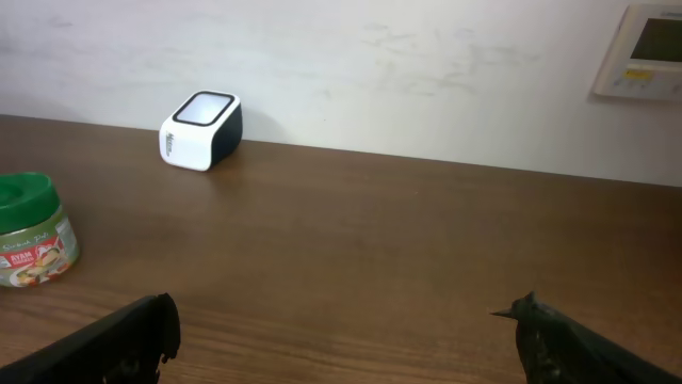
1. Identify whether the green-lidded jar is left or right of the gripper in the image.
left
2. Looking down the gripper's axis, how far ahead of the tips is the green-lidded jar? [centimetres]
17.5
